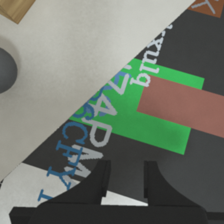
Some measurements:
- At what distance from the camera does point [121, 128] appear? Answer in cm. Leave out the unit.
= 21
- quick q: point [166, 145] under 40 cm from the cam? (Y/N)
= Y
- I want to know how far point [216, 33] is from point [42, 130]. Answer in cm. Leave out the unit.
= 17
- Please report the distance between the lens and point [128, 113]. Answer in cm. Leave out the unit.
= 21
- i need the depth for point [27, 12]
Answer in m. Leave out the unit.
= 0.24
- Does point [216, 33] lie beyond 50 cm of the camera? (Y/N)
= N
